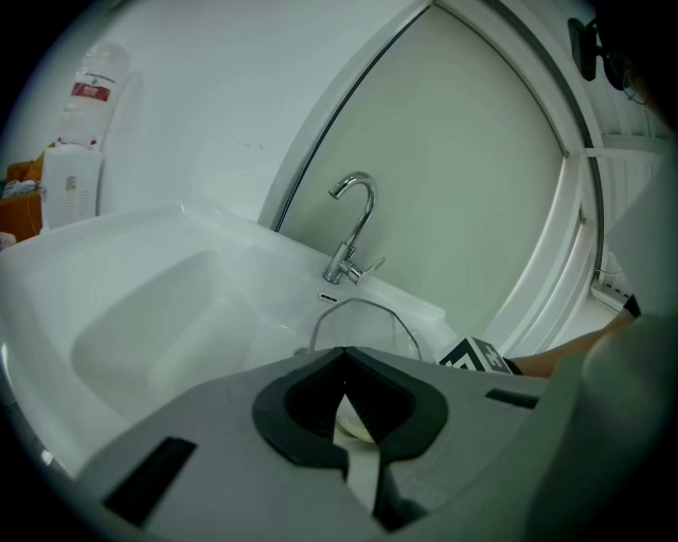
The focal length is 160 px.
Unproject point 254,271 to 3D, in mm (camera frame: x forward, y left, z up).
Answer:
(340, 195, -2)

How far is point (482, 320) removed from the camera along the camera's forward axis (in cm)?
75.8

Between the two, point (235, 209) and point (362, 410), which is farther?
point (235, 209)

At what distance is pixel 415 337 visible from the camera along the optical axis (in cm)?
42.3

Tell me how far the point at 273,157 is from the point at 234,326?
426mm

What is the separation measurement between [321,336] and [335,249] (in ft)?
1.035

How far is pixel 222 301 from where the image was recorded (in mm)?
323

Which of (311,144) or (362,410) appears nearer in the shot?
(362,410)

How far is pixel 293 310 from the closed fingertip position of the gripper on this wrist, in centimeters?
29.7

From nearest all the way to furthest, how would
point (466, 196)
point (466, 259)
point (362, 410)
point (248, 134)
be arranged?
point (362, 410)
point (248, 134)
point (466, 196)
point (466, 259)

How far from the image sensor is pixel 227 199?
1.223 ft

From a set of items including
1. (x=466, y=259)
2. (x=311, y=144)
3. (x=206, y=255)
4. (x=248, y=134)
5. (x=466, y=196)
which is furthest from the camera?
(x=466, y=259)

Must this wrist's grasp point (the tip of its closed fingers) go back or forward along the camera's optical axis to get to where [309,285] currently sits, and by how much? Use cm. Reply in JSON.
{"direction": "forward", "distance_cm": 26.5}

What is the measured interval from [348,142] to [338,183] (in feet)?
1.209

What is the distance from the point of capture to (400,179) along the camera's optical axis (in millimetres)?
524

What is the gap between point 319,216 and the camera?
551 mm

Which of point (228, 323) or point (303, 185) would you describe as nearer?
point (228, 323)

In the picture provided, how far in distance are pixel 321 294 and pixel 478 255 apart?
0.762 m

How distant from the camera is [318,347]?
1.306 feet

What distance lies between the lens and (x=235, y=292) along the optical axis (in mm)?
335

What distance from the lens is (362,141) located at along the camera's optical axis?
0.478 meters

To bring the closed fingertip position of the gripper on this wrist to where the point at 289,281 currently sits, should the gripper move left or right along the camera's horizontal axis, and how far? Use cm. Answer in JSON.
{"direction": "left", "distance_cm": 12.5}

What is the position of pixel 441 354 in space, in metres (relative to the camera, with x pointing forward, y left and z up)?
(0.179, -0.135, -0.112)

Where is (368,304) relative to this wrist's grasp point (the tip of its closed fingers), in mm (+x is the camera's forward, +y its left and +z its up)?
(305, -66, -36)

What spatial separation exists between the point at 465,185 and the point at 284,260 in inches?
30.27

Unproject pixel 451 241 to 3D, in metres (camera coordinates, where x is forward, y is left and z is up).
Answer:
(0.603, -0.480, 0.124)

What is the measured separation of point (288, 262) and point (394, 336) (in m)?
0.367
